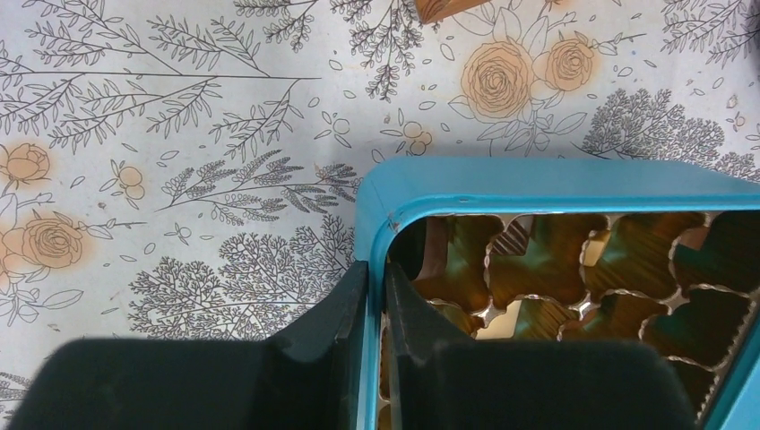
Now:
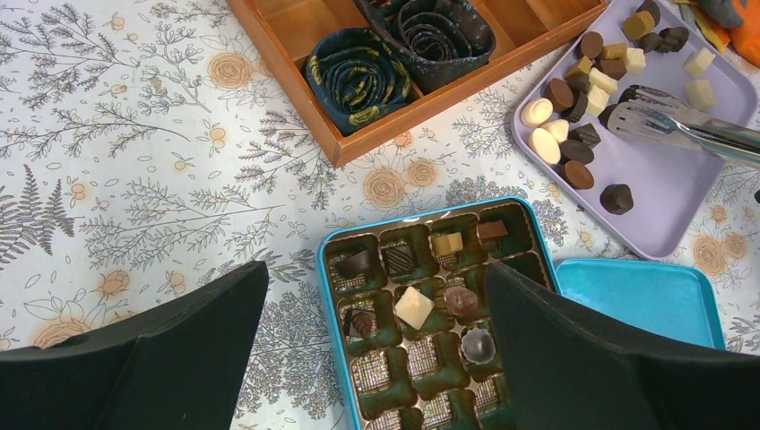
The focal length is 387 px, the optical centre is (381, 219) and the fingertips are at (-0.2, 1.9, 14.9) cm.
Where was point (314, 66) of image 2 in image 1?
out of view
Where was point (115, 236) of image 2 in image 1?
[14, 79]
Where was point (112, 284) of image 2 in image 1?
[22, 165]
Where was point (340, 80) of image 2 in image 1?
out of view
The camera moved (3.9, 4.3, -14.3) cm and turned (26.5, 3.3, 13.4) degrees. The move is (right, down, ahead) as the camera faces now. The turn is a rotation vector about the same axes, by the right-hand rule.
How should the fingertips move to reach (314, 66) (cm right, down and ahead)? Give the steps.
Match in image 1: out of view, so can't triangulate
Depth: about 30.4 cm
Right of the camera: about -5.4 cm
Down from the camera: about -12.1 cm
From the fingertips = (right, down, depth) - fingertips = (-5.4, -12.1, 30.4) - (-0.2, 1.9, 14.9) = (-5.2, -14.0, 15.5) cm
Is that point where the fingertips would close? no
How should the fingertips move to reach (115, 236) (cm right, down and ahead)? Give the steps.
Match in image 1: (14, 79)
Lens distortion: small
With the camera's turn undone = (14, 79) rotated by (-26.5, -3.3, -13.4) degrees = (-31, 355)
Parallax in x = -31 - 115 = -146 px
Pixels from centre = -31 - 381 = -412 px
Depth = (focal length * move right - pixels from centre * move ahead) / parallax = (387 * 3.9 - (-412) * (-14.3)) / (-146) = (1509.3 - 5891.6) / (-146) = -4382.3 / (-146) = 30.0 cm
Right of the camera: about -21.0 cm
Down from the camera: about 1.3 cm
From the fingertips = (right, down, depth) - fingertips = (-21.0, 1.3, 30.0) - (-0.2, 1.9, 14.9) = (-20.8, -0.6, 15.1) cm
Is that point where the fingertips would close? no
